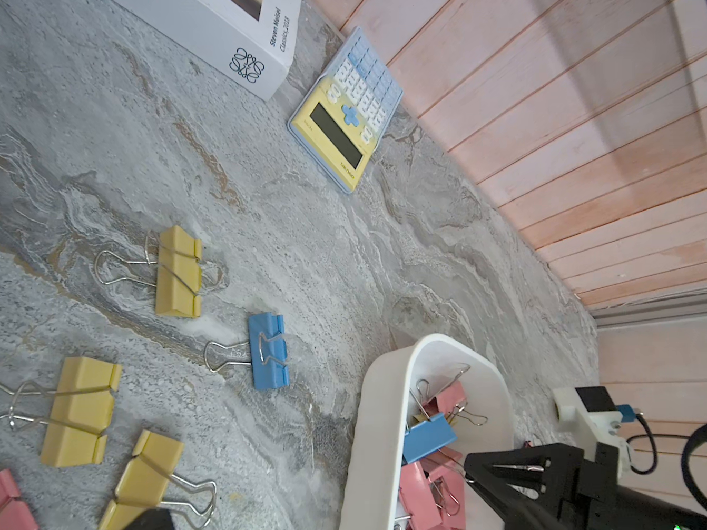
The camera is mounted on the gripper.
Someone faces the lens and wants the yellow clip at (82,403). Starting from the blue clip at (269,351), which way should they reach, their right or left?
right
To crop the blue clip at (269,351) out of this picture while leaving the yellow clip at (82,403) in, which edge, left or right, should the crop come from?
right
